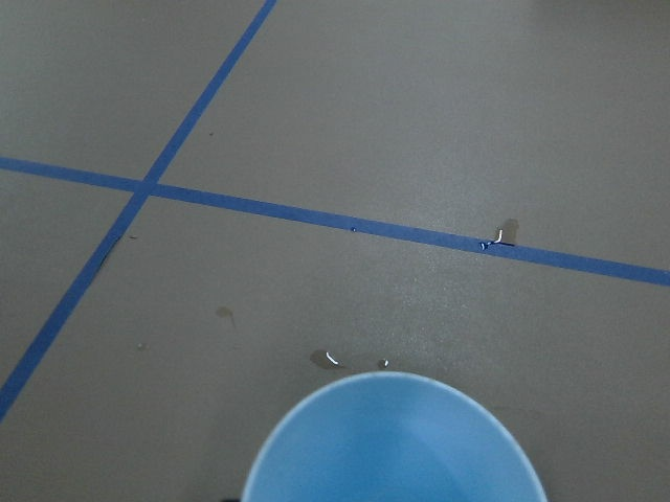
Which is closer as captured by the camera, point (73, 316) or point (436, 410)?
point (436, 410)

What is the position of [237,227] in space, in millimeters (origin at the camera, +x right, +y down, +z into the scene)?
(-58, -13, 284)

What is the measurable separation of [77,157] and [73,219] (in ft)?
0.182

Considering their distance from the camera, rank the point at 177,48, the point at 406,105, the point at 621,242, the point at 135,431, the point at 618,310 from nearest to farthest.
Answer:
the point at 135,431 → the point at 618,310 → the point at 621,242 → the point at 406,105 → the point at 177,48

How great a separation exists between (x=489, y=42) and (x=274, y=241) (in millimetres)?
257

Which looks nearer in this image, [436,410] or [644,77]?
[436,410]

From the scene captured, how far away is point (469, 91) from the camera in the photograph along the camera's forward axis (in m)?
0.355

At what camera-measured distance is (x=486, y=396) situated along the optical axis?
0.726 feet

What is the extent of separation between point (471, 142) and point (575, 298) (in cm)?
12.5

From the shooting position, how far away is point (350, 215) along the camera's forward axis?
287mm

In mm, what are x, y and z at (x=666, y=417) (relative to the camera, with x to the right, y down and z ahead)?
(148, 75, 214)

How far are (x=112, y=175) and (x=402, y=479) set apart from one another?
0.828 ft

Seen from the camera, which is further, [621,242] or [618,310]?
[621,242]

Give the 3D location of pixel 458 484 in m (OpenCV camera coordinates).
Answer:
(0.045, 0.087, 0.177)

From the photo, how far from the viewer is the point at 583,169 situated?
0.306 meters

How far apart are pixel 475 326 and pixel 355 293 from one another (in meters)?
0.063

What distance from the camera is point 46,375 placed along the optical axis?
0.231 metres

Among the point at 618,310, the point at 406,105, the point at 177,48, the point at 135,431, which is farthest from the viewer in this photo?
the point at 177,48

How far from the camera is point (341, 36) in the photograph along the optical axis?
0.404 meters

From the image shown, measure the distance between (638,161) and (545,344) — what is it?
0.156 m

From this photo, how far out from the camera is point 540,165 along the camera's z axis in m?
0.308

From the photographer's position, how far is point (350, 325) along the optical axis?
9.61 inches

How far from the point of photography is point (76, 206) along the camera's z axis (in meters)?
0.296
